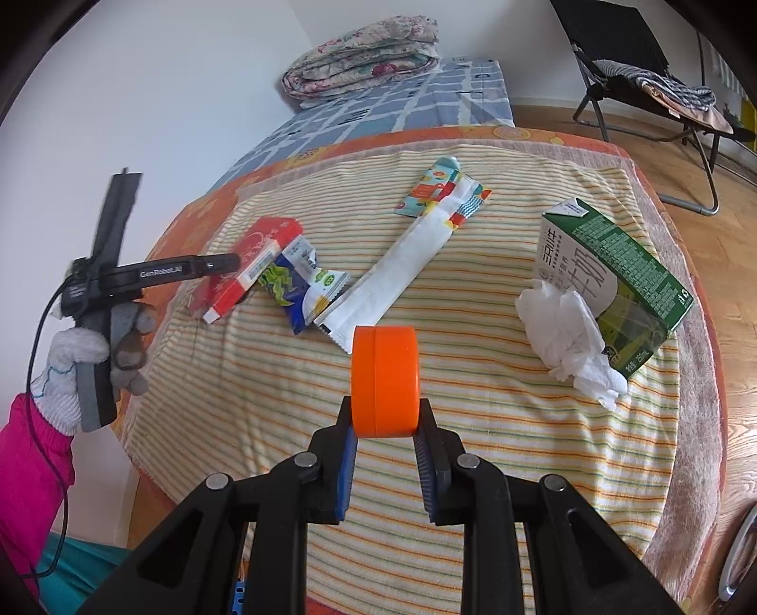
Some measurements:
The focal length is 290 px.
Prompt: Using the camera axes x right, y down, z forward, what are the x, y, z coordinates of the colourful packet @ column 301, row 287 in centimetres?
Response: -6.8, -3.5, 24.0

